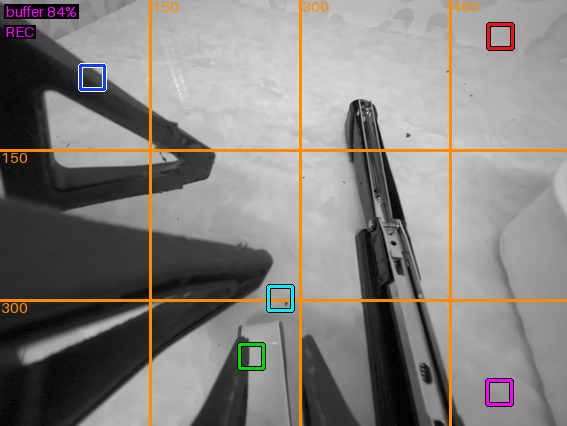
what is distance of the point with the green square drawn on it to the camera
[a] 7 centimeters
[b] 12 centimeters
b
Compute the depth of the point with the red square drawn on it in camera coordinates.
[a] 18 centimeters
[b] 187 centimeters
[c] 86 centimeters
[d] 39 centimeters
d
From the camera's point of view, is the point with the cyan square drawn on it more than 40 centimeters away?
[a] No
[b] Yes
a
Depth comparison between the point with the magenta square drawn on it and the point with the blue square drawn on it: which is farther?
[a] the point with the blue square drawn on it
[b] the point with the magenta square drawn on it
b
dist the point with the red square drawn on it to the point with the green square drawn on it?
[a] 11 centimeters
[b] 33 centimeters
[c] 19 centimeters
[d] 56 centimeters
d
